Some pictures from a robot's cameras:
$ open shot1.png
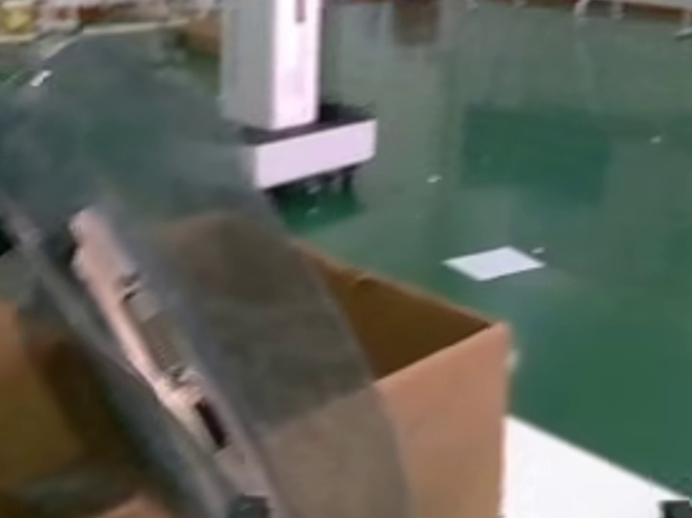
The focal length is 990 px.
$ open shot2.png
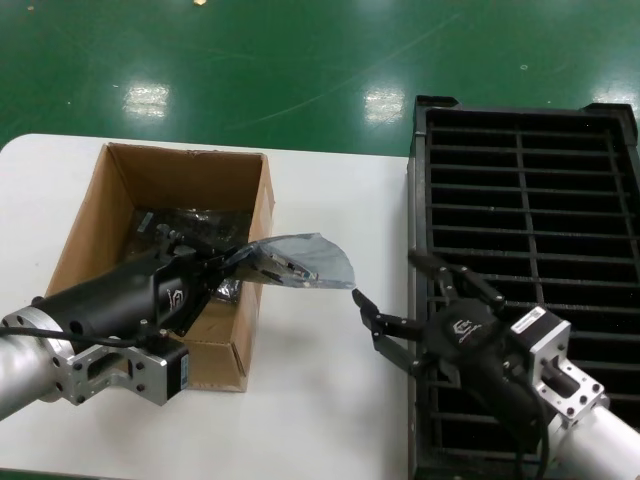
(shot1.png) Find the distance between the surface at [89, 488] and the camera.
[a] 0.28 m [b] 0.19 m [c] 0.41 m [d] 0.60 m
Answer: d
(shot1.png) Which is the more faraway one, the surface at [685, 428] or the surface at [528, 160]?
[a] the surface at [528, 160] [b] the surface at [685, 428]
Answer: a
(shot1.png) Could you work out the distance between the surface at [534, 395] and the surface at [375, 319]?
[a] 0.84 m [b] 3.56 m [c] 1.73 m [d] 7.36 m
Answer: c
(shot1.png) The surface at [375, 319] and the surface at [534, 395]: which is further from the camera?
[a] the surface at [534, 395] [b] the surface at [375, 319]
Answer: a
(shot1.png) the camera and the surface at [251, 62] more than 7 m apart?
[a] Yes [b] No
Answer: b
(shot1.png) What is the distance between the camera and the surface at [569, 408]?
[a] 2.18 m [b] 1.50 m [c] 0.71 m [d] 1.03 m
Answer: a
